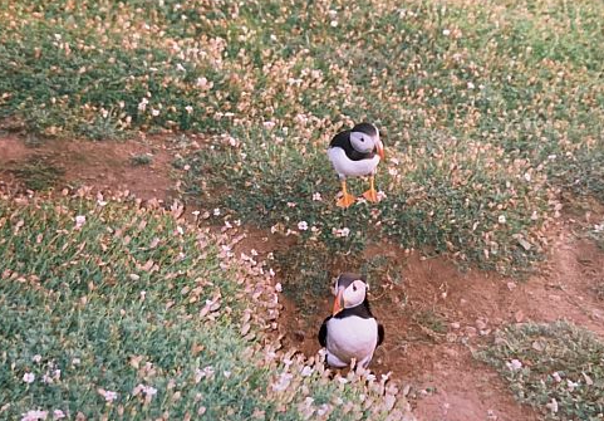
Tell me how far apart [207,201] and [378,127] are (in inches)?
32.5

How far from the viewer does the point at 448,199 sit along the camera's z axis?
13.1 ft

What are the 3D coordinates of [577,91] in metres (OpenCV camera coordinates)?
(1.24, -0.54, 4.55)

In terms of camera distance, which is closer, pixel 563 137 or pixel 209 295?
pixel 209 295

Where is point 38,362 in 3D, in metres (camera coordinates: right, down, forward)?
(-0.78, 0.45, 2.97)

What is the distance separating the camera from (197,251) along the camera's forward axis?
11.7 ft

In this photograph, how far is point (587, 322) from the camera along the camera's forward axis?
149 inches

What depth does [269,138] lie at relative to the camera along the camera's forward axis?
13.2 ft

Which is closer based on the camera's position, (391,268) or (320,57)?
(391,268)

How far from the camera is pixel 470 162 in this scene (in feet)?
13.5

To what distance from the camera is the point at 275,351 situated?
338 centimetres

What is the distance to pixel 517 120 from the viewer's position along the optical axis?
4392mm

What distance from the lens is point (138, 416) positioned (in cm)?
293

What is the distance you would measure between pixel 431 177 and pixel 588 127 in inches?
34.7

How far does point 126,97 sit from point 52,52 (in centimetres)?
34

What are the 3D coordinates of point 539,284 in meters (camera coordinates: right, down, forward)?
(0.91, 0.28, 3.86)

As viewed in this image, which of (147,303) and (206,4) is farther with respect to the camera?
(206,4)

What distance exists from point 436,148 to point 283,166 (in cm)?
67

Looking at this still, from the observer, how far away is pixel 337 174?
3.88 meters

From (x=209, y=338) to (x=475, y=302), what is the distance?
1.08m

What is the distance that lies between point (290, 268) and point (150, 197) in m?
0.58
